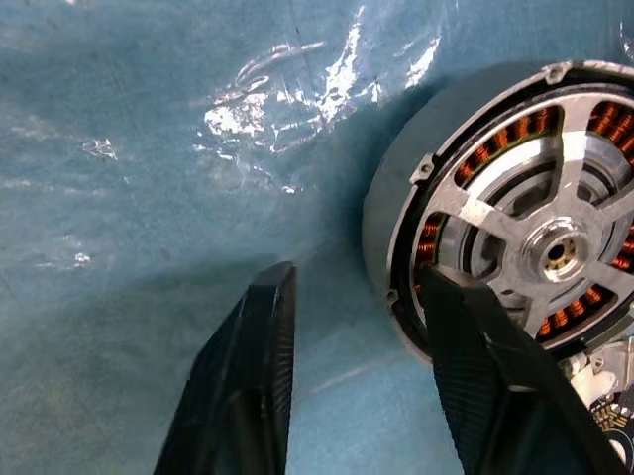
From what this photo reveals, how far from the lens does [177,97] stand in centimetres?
9.7

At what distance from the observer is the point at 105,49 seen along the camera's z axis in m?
0.089

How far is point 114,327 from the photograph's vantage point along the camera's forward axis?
0.107 metres

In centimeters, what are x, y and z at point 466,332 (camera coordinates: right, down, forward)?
(2.8, 1.7, 7.2)

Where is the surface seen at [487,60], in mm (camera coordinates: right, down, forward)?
(55, -58, 123)

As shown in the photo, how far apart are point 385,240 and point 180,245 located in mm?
55

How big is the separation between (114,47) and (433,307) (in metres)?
0.094

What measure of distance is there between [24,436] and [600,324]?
6.34 inches

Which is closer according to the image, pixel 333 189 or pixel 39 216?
pixel 39 216

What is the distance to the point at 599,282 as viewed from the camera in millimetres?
105

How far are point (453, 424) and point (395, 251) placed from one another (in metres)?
0.040

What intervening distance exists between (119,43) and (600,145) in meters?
0.116

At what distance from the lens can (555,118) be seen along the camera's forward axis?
8.9cm

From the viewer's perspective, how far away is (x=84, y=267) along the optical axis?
100 millimetres

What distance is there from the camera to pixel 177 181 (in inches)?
4.03

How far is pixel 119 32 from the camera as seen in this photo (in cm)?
8.9

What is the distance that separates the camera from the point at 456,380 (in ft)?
0.249

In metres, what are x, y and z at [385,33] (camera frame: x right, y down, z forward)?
(0.020, -0.060, 0.111)

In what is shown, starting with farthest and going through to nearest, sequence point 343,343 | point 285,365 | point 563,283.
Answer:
point 343,343 > point 563,283 > point 285,365

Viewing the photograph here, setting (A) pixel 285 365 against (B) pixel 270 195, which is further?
(B) pixel 270 195

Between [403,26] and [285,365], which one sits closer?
[285,365]

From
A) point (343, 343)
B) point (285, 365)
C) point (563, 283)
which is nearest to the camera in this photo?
point (285, 365)

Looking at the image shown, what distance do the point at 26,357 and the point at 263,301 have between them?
0.235 feet
